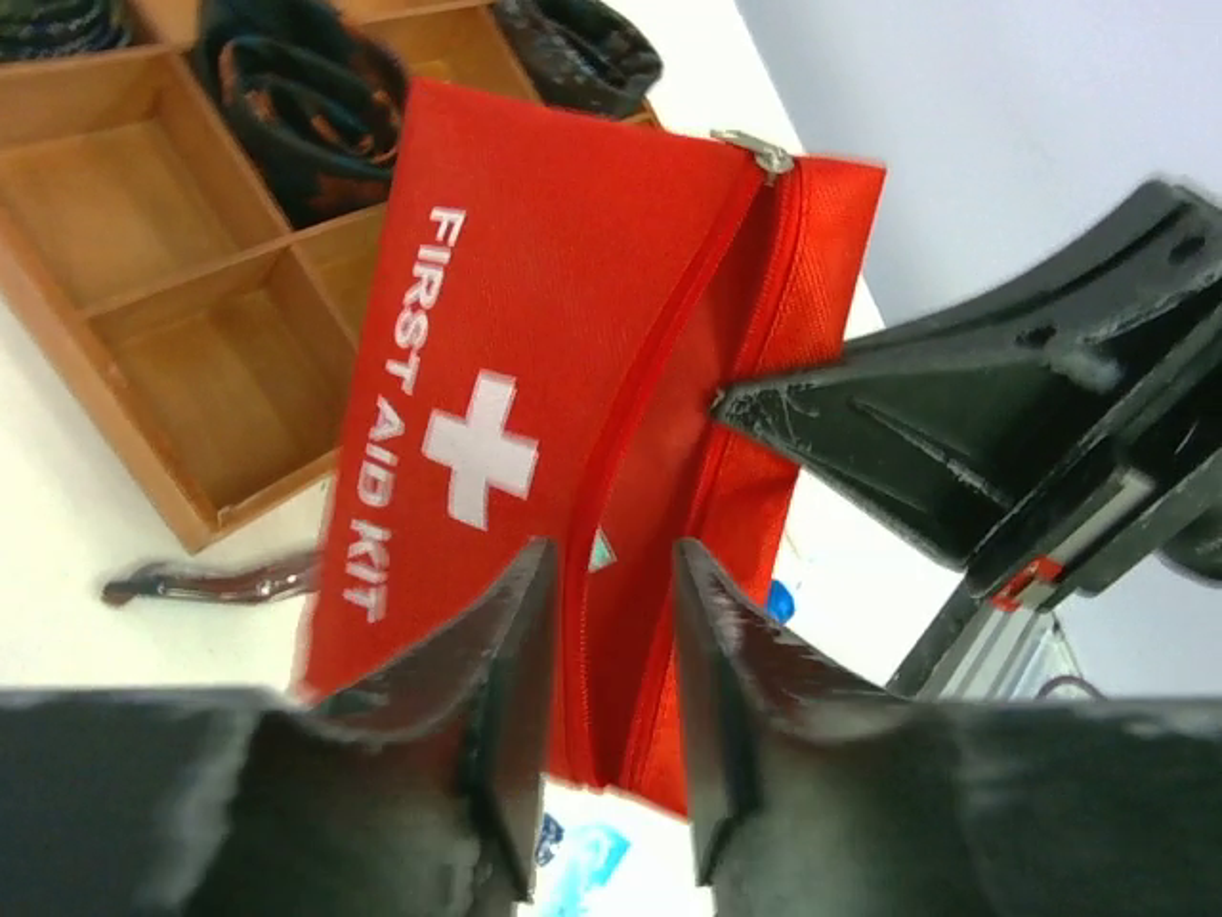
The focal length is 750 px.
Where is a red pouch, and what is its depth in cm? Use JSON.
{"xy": [583, 272], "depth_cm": 18.8}
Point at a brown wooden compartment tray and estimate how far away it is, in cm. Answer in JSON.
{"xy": [193, 319], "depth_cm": 31.1}
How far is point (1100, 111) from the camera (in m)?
0.546
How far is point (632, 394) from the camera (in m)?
0.182
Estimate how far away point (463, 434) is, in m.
0.195
